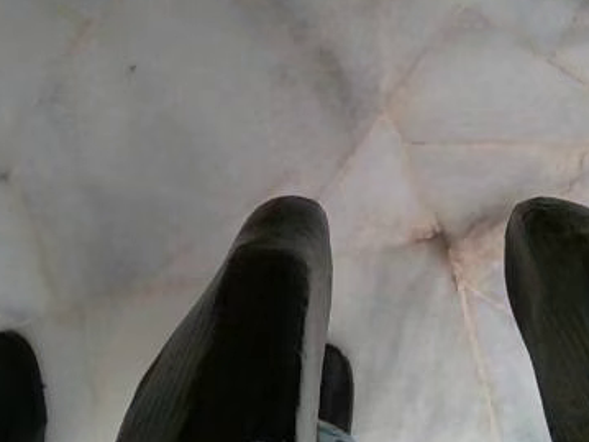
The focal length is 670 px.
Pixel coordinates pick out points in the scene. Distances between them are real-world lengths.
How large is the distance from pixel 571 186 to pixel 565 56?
5.47 inches

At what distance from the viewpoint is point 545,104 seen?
2.192 feet

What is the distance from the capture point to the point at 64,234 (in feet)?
2.286

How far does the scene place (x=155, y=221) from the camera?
69.2 centimetres

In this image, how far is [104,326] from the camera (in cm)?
68.0

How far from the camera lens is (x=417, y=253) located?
660 millimetres

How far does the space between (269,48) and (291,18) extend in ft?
0.133

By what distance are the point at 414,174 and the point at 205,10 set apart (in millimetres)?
291

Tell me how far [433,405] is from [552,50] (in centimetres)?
38.3

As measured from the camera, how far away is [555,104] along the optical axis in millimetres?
667

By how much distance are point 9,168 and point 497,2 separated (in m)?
0.552

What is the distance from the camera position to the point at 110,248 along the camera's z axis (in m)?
0.691

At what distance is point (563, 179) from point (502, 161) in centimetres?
6.3

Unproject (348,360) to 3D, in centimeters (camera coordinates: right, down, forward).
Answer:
(5.4, 13.6, 65.3)

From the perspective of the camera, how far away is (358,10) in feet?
2.299

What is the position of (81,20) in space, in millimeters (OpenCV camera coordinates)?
(-237, -223, 730)

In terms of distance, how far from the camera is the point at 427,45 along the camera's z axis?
2.256 ft

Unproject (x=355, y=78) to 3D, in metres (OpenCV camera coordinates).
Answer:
(0.065, -0.151, 0.691)
